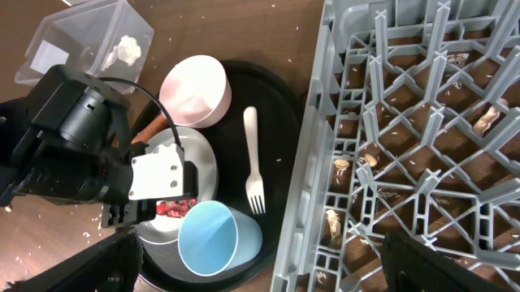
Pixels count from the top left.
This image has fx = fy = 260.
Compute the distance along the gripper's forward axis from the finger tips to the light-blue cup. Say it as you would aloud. seven inches
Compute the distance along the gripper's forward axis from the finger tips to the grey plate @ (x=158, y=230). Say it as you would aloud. ten inches
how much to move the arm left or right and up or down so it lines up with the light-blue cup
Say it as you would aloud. left two inches, then down seven inches
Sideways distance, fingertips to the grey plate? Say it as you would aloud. left six inches
